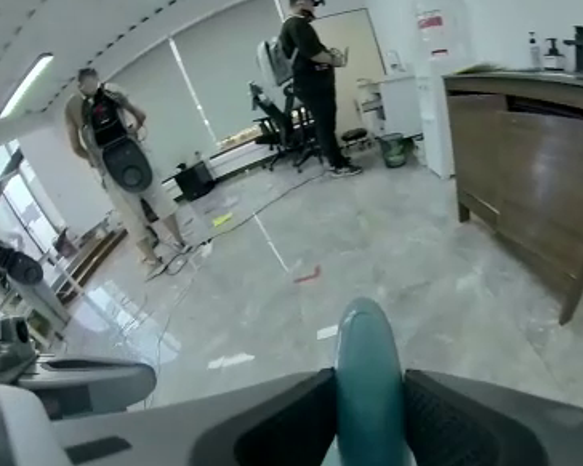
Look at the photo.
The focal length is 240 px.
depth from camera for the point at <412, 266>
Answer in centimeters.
Approx. 98.0 centimeters.

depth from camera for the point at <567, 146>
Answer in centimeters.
Approx. 31.6 centimeters.

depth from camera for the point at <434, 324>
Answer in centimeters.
Approx. 70.9 centimeters.

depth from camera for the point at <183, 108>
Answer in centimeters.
Approx. 348.1 centimeters.

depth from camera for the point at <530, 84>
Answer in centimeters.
Approx. 37.5 centimeters.

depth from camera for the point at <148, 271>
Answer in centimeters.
Approx. 226.6 centimeters.

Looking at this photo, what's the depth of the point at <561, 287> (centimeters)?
Approx. 42.4 centimeters.

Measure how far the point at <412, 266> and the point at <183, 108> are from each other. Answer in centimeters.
Approx. 388.4 centimeters.

